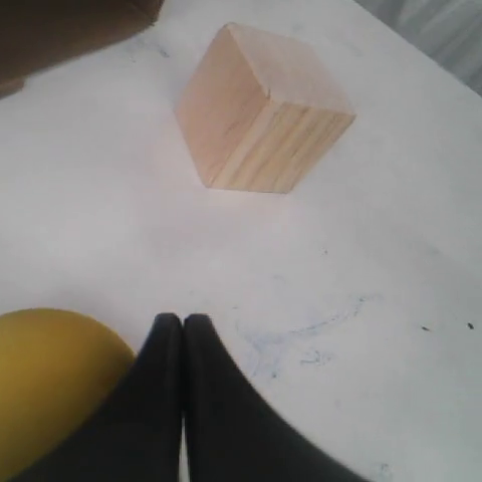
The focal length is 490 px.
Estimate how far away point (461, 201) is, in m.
0.365
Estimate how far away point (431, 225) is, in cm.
32.3
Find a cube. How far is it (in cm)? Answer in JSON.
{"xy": [262, 109], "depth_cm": 21.8}
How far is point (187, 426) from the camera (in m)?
0.094
